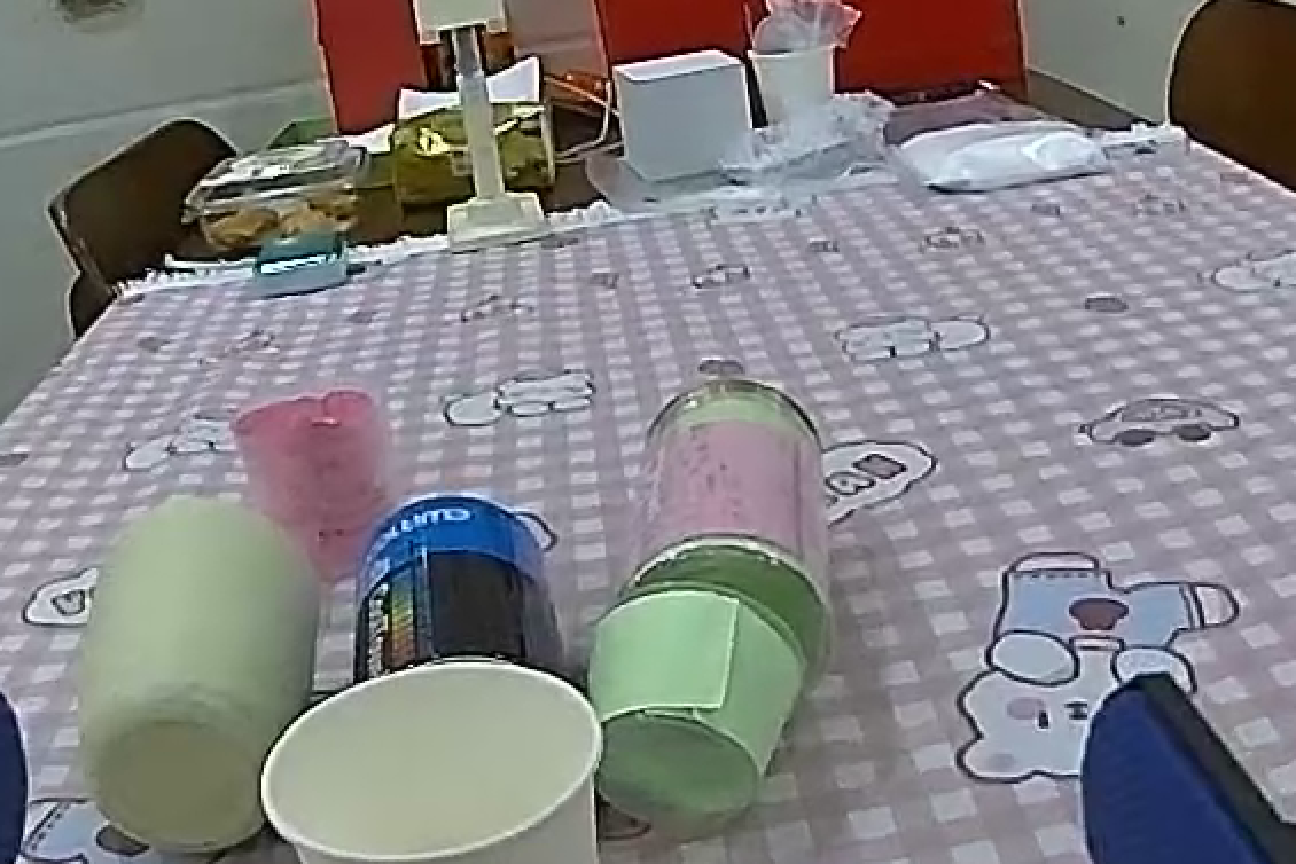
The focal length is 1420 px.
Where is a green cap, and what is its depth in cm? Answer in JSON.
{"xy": [700, 686], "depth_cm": 36.7}
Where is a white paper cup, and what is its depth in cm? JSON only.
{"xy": [434, 798], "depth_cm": 32.0}
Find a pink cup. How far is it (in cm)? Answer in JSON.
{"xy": [319, 457], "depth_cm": 54.5}
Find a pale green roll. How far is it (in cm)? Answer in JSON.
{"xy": [191, 686], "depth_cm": 37.7}
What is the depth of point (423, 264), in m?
1.00
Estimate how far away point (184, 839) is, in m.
0.39
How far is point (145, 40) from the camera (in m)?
1.53
